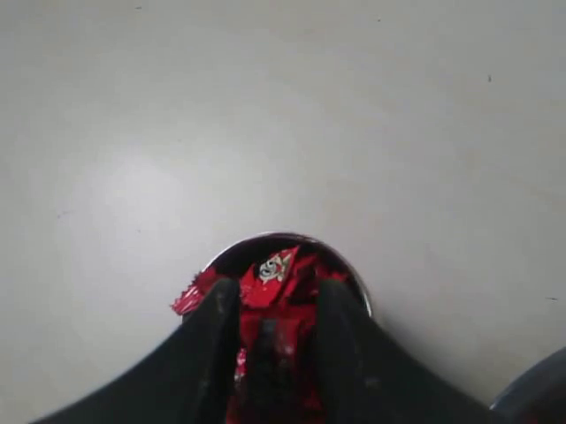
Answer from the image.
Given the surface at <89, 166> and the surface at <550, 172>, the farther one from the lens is the surface at <89, 166>.
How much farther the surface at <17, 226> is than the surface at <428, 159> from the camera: 4.9 cm.
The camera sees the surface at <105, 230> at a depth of 27.7 cm.
